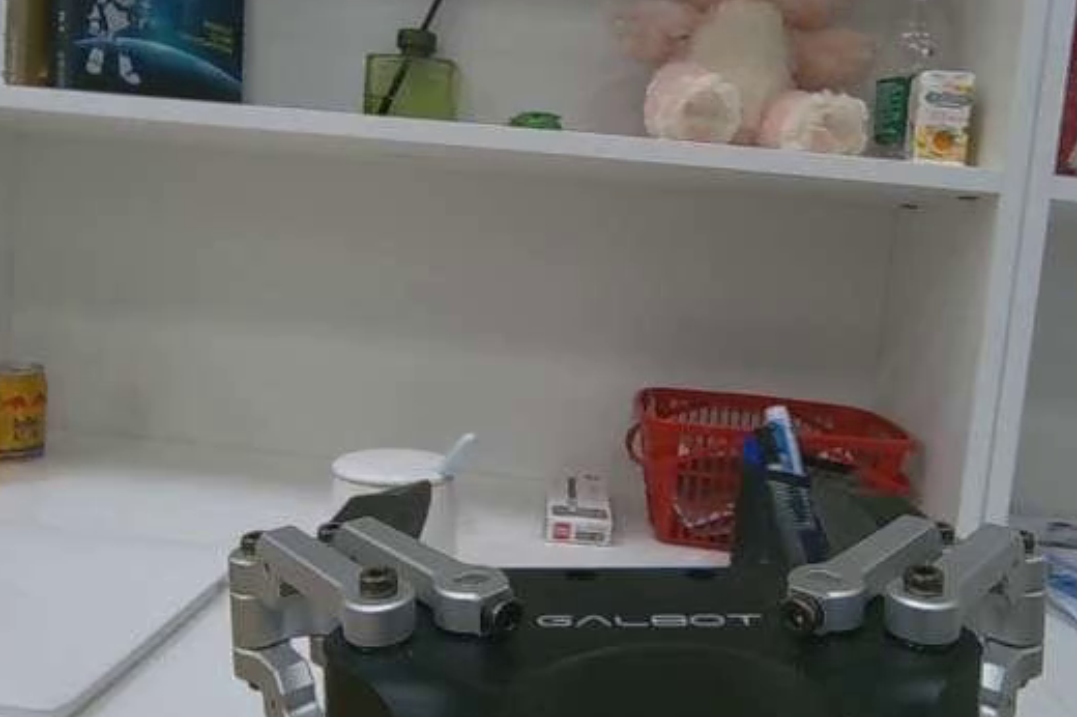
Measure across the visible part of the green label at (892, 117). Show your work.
True span ≈ 6.0 cm
Opposite edges: (892, 77), (892, 146)
Span in pixels = 146 − 77 = 69 px
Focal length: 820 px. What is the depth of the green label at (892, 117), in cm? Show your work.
Distance from the camera = focal length × true span / span in pixels = 820 × 6.0 / 69 = 71.3 cm
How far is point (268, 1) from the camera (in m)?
0.849
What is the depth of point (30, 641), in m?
0.446
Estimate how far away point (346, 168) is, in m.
0.859
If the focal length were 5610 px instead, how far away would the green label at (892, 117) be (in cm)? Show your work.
Distance from the camera = focal length × true span / span in pixels = 5610 × 6.0 / 69 = 487.8 cm
